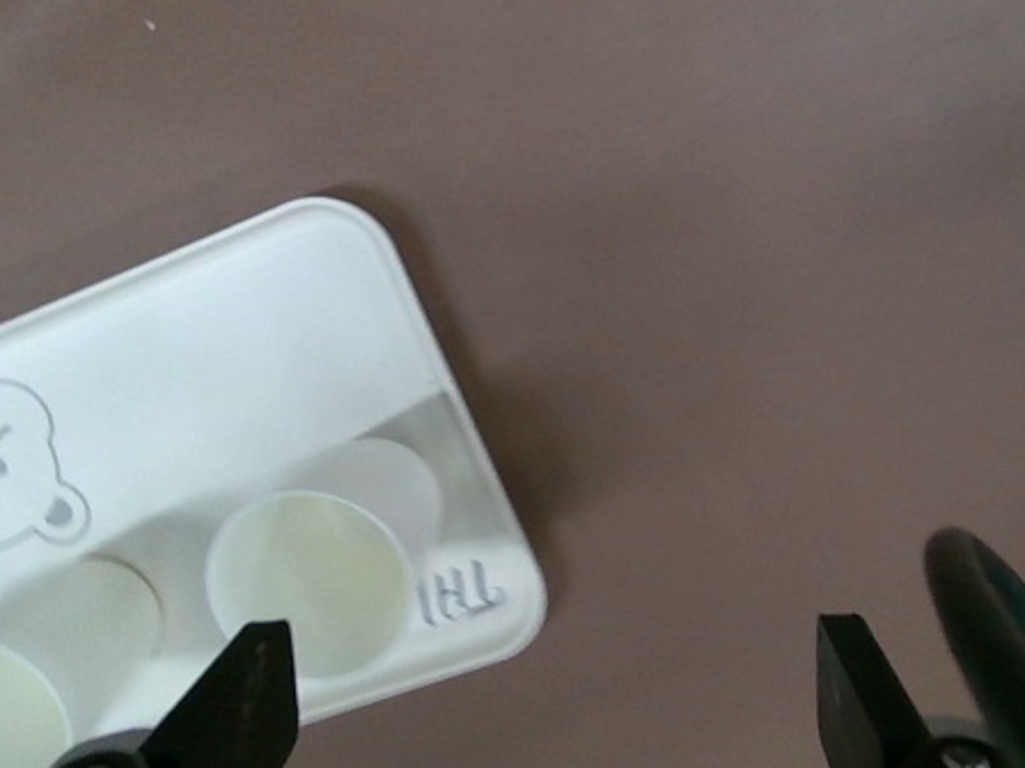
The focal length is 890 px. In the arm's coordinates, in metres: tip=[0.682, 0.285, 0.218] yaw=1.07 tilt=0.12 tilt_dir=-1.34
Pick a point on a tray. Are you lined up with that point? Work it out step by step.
Tray: pixel (218, 349)
Where the gripper would land: (629, 347)
Offset right in the image ≈ -0.178 m
Offset up in the image ≈ -0.003 m
Image right, in the arm's axes = (cos(yaw), sin(yaw)) = (cos(1.07), sin(1.07)) = (0.480, 0.877)
Image up, in the arm's axes = (-sin(yaw), cos(yaw)) = (-0.877, 0.480)
Move = offset right × image right + offset up × image up = -0.178 × (0.480, 0.877) + (-0.003) × (-0.877, 0.480) = (-0.083, -0.158) m
New position = tip + move = (0.682, 0.285) + (-0.083, -0.158) = (0.599, 0.127) m
Length of the move = √((-0.083)² + (-0.158)²) = 0.178 m
Lined up (within 0.02 m)? 0.178 ≥ 0.02, so no
